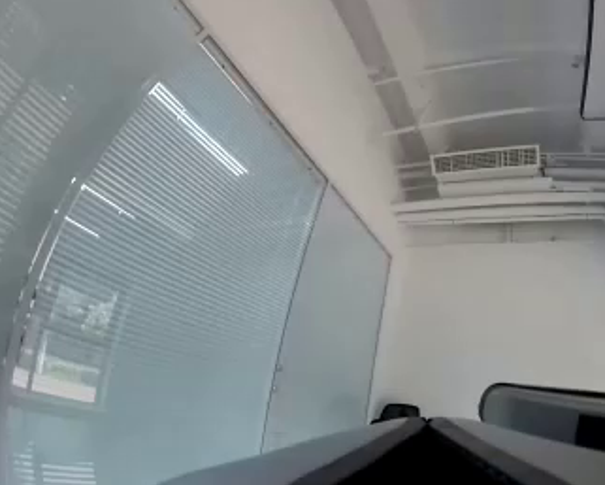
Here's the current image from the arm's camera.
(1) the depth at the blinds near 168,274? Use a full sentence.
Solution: The camera is separated from the blinds near 168,274 by 1.24 m.
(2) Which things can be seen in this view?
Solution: There are large glossy panels with striped reflections, a white wall, a ceiling with pipes and a vented unit, a dark-framed object at the lower right, and part of the gripper at the bottom.
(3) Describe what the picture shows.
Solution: It is a tilted, upward view of a white room with large glossy panels on the left reflecting window light, and pipes and a vented unit near the ceiling.
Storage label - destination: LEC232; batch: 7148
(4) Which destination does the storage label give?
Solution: The label gives the destination as LEC232.
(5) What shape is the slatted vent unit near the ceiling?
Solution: It is a long, narrow rectangle.
